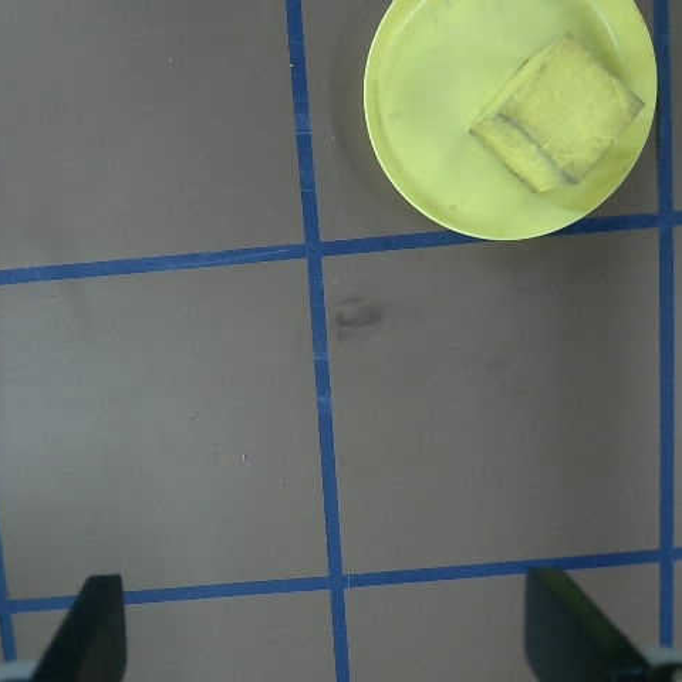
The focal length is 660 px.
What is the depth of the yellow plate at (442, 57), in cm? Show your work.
Real size ≈ 17.7 cm
Edges: (367, 120), (651, 120)
Size in pixels = 651 - 367 = 284 px
Distance = focal length × real size / size in pixels = 660 × 17.7 / 284 = 41.1 cm
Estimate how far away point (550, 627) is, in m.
0.13
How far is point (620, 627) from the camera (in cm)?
47.6
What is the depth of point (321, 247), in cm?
44.0
